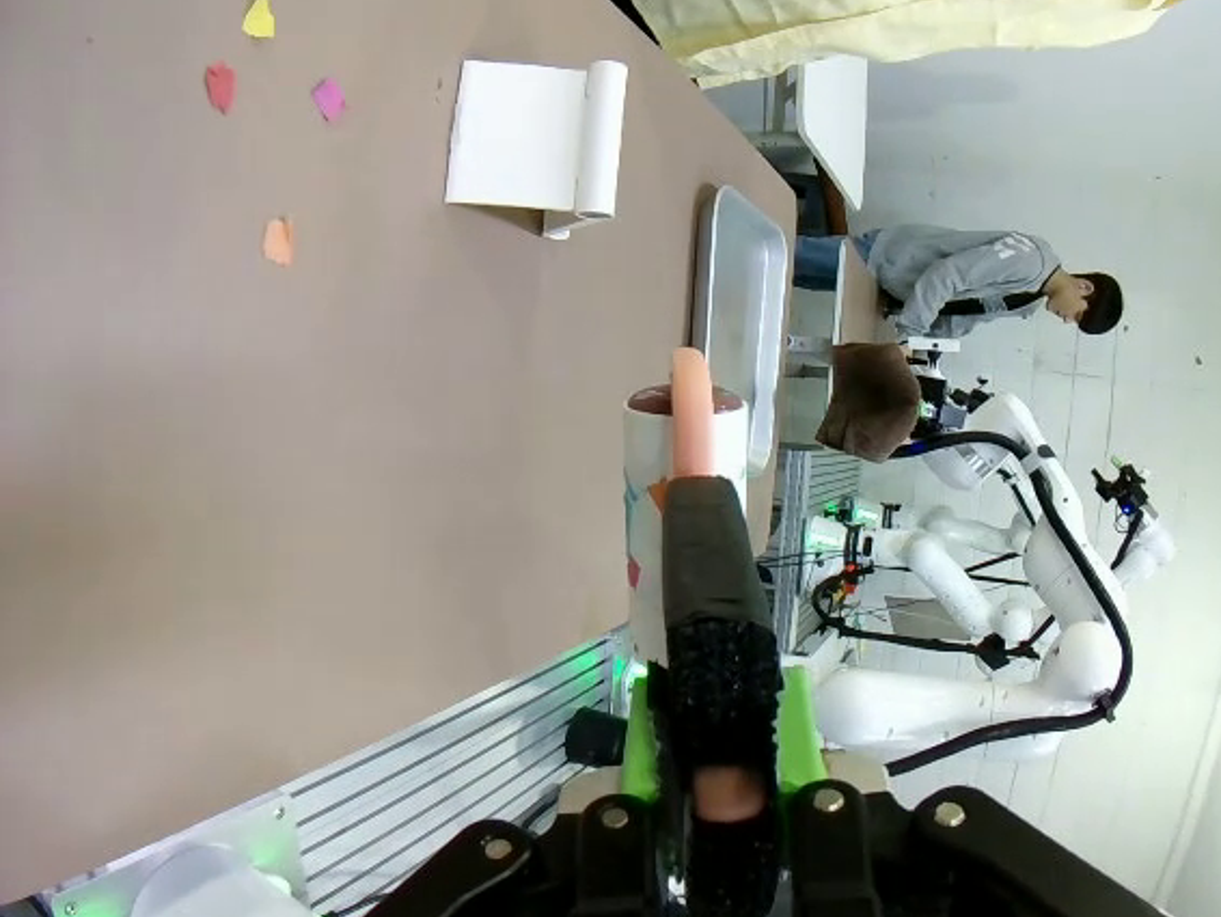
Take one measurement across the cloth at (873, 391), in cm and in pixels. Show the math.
True size ≈ 14.9 cm
Opposite edges: (860, 456), (883, 344)
Size in the image = sqrt((883 - 860)^2 + (456 - 344)^2) = 114 px
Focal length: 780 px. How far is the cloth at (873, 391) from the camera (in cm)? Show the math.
Distance = focal length * true size / size in the image = 780 * 14.9 / 114 = 101.9 cm
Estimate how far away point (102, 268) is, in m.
0.252
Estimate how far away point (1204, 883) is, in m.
3.015
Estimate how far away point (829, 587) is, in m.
2.414
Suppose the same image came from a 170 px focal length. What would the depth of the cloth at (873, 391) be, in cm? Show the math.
Distance = focal length * true size / size in the image = 170 * 14.9 / 114 = 22.2 cm
